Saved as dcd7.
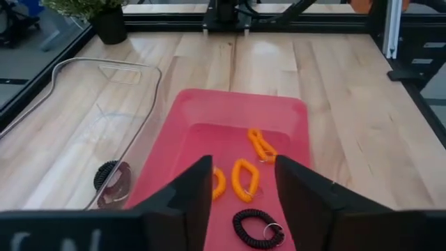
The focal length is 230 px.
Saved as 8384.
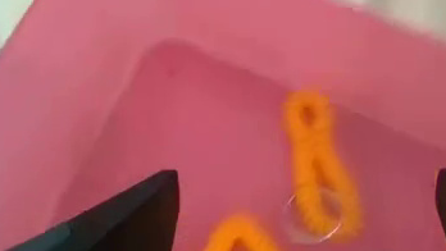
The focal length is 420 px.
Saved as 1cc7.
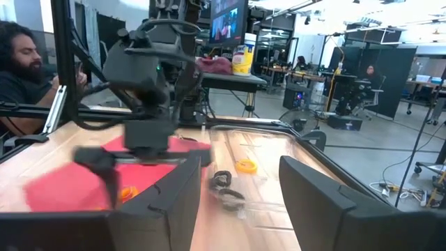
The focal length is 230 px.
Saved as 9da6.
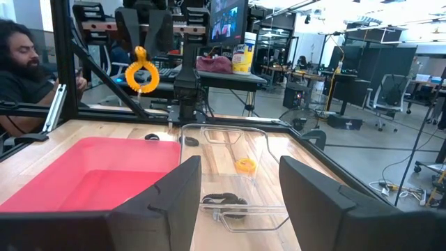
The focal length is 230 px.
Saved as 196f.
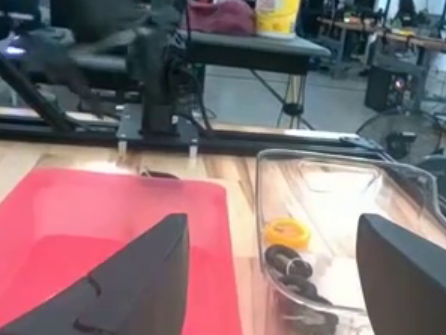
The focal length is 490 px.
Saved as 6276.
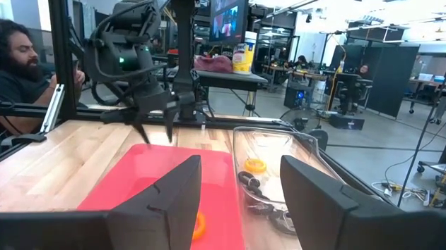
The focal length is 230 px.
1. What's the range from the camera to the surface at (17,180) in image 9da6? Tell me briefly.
Maybe 39.0cm.
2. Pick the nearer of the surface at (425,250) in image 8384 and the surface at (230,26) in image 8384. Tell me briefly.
The surface at (425,250) in image 8384, I think.
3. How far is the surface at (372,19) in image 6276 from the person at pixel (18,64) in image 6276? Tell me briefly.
They're about 590.3cm apart.
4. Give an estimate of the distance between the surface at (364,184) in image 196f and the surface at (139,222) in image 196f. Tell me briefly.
It's about 37.7cm.
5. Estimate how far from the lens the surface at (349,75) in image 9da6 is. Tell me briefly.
I'd estimate 384.3cm.
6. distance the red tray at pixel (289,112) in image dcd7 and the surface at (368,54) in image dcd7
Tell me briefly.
Straight line: 30.8cm.
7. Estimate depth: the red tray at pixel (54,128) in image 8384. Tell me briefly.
19.6cm.
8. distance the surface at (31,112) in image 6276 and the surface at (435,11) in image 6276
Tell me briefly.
About 621.4cm apart.
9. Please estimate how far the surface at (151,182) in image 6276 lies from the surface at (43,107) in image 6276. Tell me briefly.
Just about 52.7cm.
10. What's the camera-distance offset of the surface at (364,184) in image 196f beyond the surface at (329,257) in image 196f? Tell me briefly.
Around 21.6cm deeper.
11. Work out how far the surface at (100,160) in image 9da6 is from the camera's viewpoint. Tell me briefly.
Looks like 44.1cm.
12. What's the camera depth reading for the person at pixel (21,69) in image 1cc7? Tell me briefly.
Close to 118.4cm.
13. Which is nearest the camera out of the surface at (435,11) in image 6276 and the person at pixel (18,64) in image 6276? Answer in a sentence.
The person at pixel (18,64) in image 6276 is the nearer one.
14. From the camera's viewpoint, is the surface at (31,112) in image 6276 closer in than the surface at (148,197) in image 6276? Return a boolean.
False
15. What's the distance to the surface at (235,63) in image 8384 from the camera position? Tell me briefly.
It's roughly 20.0cm from the lens.
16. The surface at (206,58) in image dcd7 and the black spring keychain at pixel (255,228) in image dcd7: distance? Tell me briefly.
Around 38.5cm.
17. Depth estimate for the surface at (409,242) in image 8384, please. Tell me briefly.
About 17.1cm.
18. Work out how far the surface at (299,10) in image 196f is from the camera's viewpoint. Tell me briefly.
Estimated at 128.6cm.
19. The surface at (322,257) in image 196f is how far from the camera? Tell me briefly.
I'd estimate 50.6cm.
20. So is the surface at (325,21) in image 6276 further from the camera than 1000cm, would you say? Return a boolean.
False
